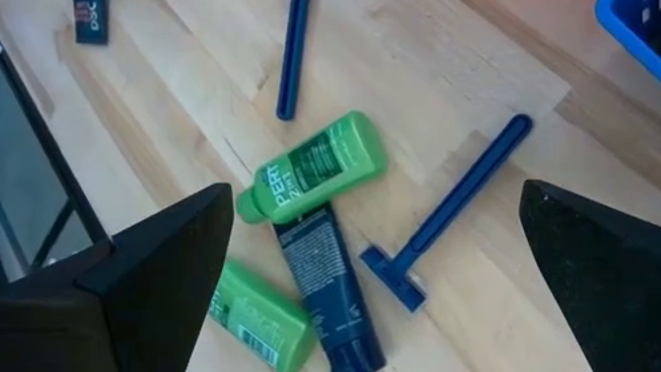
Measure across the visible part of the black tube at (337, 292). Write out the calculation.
Actual span ≈ 3.3 cm
Edges: (305, 305), (358, 285)
Span in pixels = √((358 − 305)² + (305 − 285)²) = 57 px
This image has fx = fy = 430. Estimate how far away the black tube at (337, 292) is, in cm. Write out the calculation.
Distance from the camera = focal length × actual span ÷ span in pixels = 430 × 3.3 ÷ 57 = 24.9 cm
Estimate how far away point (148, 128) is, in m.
0.346
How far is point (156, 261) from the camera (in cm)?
7.1
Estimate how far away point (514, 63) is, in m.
0.213
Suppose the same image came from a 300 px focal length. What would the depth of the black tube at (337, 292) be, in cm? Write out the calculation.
Distance from the camera = focal length × actual span ÷ span in pixels = 300 × 3.3 ÷ 57 = 17.4 cm
